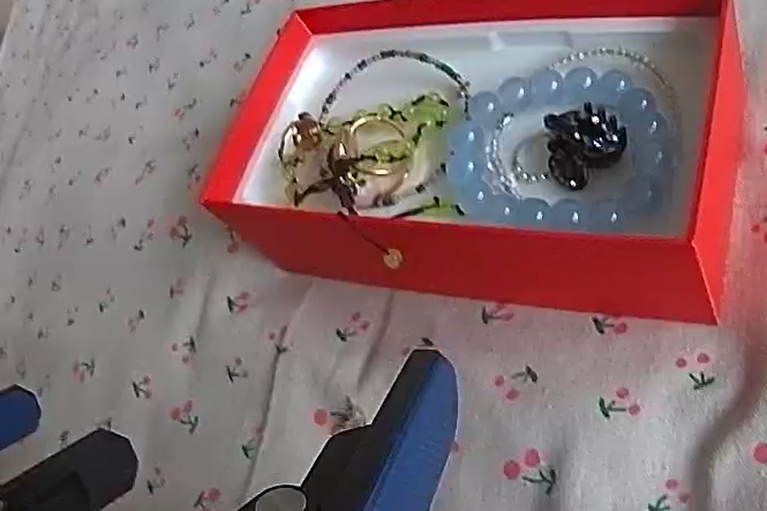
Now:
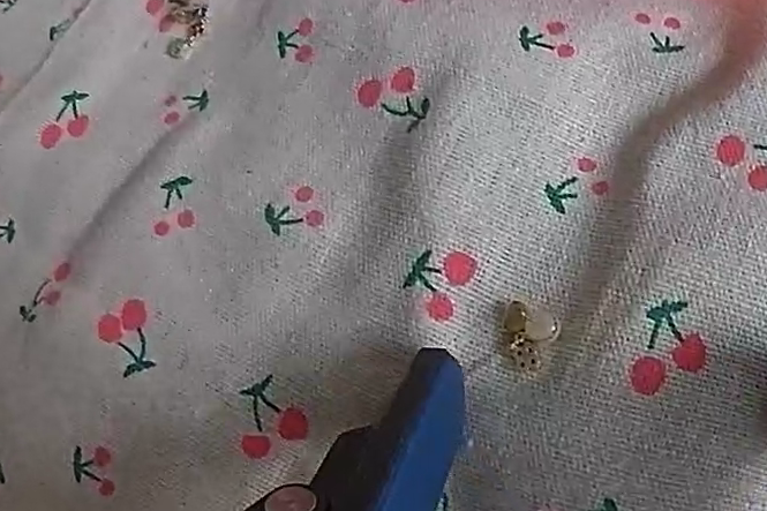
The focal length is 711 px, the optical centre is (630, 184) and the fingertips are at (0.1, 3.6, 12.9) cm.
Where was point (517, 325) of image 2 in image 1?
out of view
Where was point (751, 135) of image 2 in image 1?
out of view
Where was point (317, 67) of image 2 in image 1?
[468, 458]
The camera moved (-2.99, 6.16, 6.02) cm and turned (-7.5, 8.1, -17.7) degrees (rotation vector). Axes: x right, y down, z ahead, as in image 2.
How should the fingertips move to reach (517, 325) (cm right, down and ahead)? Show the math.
Same point in image 1: out of view, so can't triangulate
Estimated depth ≈ 12.2 cm
Right of the camera = (x − centre x) × depth ÷ focal length = (517 − 630) × 12.2 ÷ 711 = -1.9 cm
Down from the camera = (y − centre y) × depth ÷ focal length = (325 − 184) × 12.2 ÷ 711 = 2.4 cm
From the fingertips = (right, down, depth) − fingertips = (-1.9, 2.4, 12.2) − (0.1, 3.6, 12.9) = (-2.0, -1.2, -0.7) cm
Between the fingers? maybe
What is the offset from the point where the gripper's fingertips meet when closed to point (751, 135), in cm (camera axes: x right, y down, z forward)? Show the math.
Same point in image 1: out of view, so can't triangulate
Estimated depth ≈ 13.8 cm
Right of the camera = (x − centre x) × depth ÷ focal length = (751 − 630) × 13.8 ÷ 711 = 2.3 cm
Down from the camera = (y − centre y) × depth ÷ focal length = (135 − 184) × 13.8 ÷ 711 = -1.0 cm
From the fingertips = (right, down, depth) − fingertips = (2.3, -1.0, 13.8) − (0.1, 3.6, 12.9) = (2.2, -4.6, 0.9) cm
Between the fingers? no
